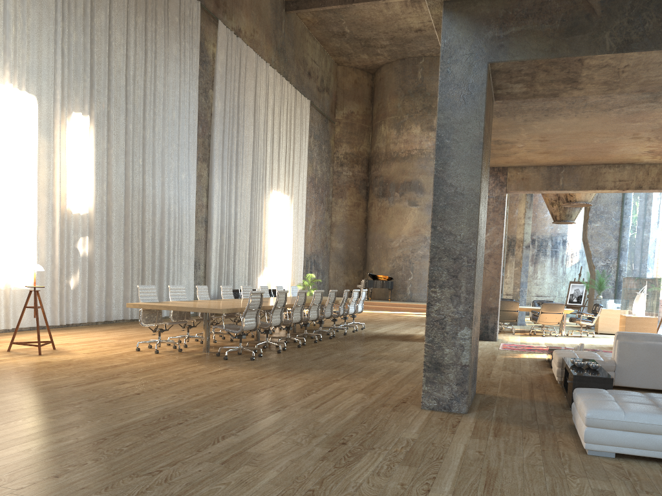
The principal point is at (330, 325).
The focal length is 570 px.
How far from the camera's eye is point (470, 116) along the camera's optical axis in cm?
526

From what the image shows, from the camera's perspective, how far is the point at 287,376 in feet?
23.2

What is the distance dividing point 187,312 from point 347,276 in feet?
62.2

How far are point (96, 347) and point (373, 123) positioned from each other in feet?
74.0

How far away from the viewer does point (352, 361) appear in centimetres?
867

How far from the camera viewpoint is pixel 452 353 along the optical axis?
545 cm

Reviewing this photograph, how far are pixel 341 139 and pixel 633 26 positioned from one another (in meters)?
24.0

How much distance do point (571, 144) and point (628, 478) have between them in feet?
26.9

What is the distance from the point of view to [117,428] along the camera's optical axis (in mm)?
4445

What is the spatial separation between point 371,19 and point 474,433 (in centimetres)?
2195

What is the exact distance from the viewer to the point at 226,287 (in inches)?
452

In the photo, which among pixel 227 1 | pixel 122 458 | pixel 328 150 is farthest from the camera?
pixel 328 150

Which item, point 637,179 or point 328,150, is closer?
point 637,179

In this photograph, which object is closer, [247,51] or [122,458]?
[122,458]

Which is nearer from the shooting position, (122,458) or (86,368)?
(122,458)

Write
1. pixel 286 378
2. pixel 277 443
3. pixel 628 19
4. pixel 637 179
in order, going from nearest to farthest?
pixel 277 443, pixel 628 19, pixel 286 378, pixel 637 179

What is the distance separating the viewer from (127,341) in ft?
32.9

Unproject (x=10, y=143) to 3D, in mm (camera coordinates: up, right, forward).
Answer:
(3239, -5715, 10116)

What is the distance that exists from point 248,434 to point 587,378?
11.4 ft

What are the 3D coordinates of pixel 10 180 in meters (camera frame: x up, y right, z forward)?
(2.59, -5.74, 10.17)

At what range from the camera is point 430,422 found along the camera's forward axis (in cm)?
504

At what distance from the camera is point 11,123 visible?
1011 cm

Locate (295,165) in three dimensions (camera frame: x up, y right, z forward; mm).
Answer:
(6390, -1440, 22797)
